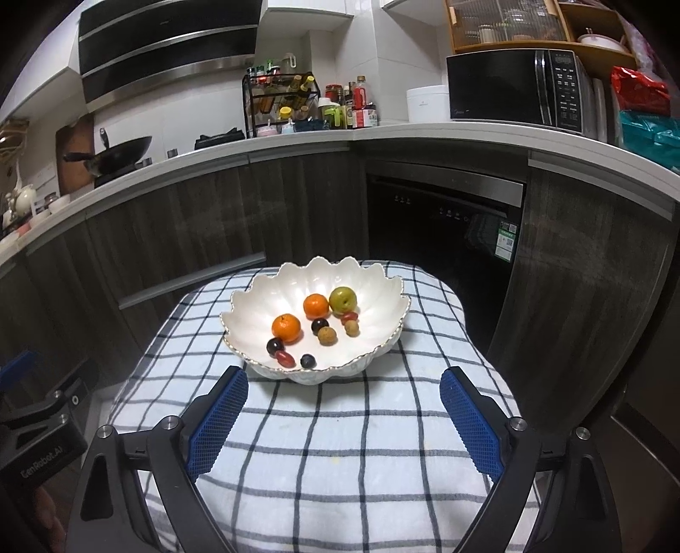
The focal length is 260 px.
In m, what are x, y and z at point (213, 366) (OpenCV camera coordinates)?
(-0.203, 0.113, 0.360)

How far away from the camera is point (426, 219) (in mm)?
689

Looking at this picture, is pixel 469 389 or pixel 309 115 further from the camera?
pixel 309 115

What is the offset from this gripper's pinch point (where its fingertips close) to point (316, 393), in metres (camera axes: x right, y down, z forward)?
(-0.035, 0.092, 0.188)

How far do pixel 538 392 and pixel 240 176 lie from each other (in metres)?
1.027

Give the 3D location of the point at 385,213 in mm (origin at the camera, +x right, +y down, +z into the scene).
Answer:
(142, -269, 852)

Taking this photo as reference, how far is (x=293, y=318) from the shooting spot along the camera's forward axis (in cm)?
39.2

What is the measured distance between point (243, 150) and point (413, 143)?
0.494m

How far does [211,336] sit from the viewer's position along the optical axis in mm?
418

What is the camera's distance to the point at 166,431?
0.201 ft

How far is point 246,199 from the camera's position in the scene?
758mm

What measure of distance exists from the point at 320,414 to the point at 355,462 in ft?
0.252

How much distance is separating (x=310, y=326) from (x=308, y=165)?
615 millimetres

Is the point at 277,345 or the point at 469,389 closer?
the point at 469,389

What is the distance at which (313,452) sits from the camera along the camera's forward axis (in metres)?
0.242

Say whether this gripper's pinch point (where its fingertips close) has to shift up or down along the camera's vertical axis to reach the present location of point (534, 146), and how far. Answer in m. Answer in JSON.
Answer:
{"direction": "up", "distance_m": 0.294}

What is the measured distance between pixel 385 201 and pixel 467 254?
1.163 feet

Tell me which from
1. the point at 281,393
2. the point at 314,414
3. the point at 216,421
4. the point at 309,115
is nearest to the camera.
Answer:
the point at 216,421

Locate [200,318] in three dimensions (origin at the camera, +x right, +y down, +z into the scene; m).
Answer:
(-0.285, 0.051, 0.464)

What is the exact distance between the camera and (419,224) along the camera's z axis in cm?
72.6

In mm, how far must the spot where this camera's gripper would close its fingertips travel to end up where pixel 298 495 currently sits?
180

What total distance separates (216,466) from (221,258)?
716mm

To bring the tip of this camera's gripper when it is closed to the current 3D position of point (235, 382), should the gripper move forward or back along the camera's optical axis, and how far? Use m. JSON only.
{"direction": "back", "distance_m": 0.033}

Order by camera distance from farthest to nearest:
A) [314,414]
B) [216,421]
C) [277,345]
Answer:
[277,345], [314,414], [216,421]

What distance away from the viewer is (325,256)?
998 millimetres

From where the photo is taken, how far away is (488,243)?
1.730 ft
